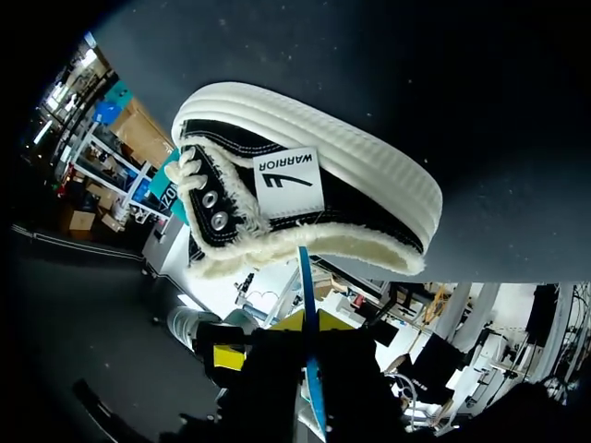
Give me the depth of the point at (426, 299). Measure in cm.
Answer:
174.5
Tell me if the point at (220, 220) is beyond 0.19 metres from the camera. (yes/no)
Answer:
No
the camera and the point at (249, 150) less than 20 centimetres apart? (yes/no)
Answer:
Yes
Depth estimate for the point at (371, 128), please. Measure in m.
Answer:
0.091
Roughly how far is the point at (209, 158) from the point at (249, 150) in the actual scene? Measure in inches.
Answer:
1.4
